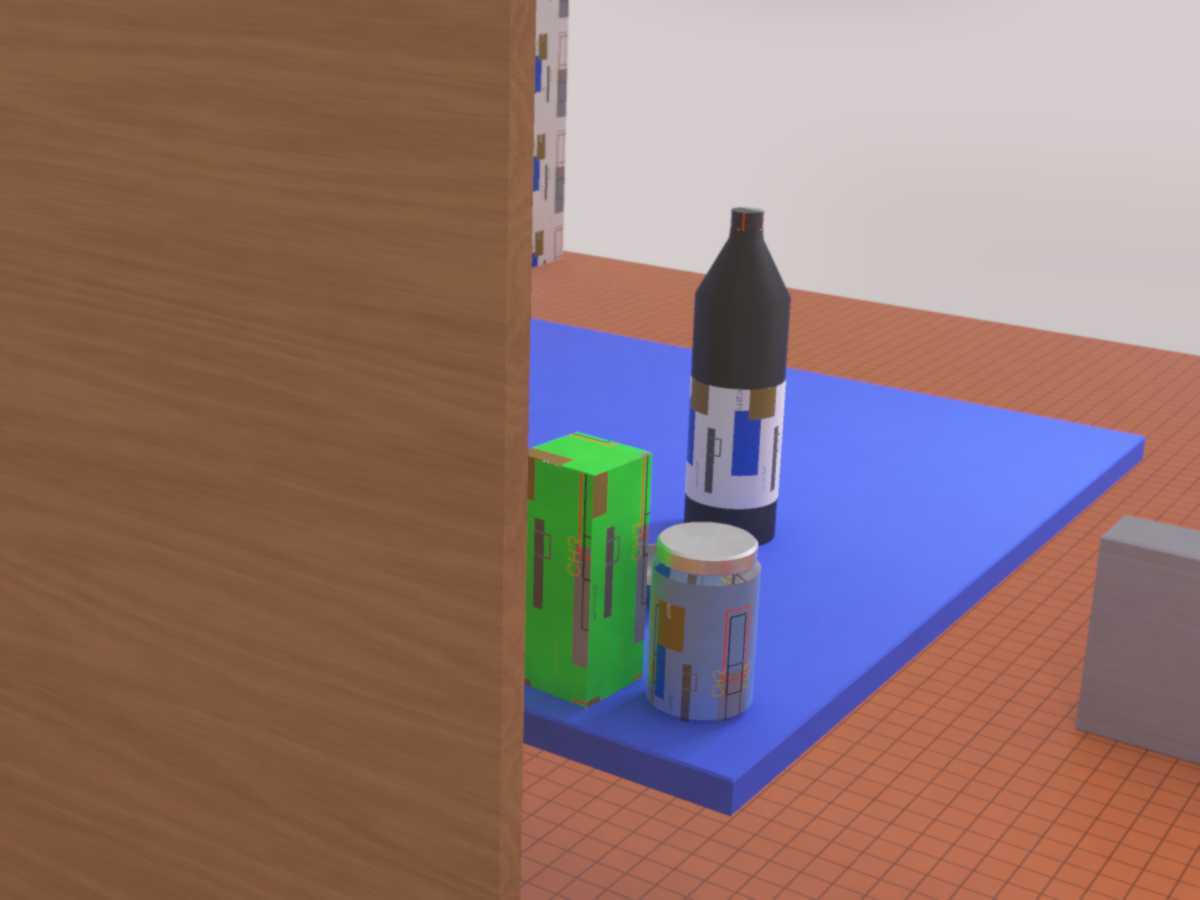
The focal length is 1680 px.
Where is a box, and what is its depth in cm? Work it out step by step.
Pixel: (586, 567)
Edge pixels: (585, 707), (590, 436)
Size in the image = √((590 - 585)² + (707 - 436)²) = 271 px
True size ≈ 20.2 cm
Distance from the camera = focal length × true size / size in the image = 1680 × 20.2 / 271 = 125.2 cm
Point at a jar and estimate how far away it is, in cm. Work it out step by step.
Pixel: (703, 622)
Edge pixels: (696, 722), (709, 523)
Size in the image = √((709 - 696)² + (722 - 523)²) = 199 px
True size ≈ 14.6 cm
Distance from the camera = focal length × true size / size in the image = 1680 × 14.6 / 199 = 123.3 cm
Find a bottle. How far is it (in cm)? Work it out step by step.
Pixel: (738, 384)
Edge pixels: (691, 372), (785, 378)
Size in the image = √((785 - 691)² + (378 - 372)²) = 94 px
True size ≈ 8.6 cm
Distance from the camera = focal length × true size / size in the image = 1680 × 8.6 / 94 = 153.7 cm
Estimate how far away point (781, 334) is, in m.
1.520
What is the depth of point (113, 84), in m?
0.913
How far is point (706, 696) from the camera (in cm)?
122.2
